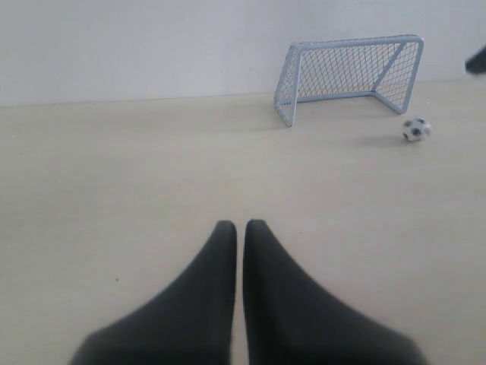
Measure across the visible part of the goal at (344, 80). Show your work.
Actual size ≈ 22.9 cm
Edges: (276, 85), (416, 75)
Apparent size = √((416 - 276)² + (85 - 75)²) = 140 px
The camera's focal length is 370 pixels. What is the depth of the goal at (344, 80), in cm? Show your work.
Distance = focal length × actual size / apparent size = 370 × 22.9 / 140 = 60.5 cm
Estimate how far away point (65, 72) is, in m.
0.66
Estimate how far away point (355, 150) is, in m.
0.53
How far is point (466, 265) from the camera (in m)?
0.35
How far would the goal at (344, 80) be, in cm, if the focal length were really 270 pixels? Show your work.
Distance = focal length × actual size / apparent size = 270 × 22.9 / 140 = 44.2 cm
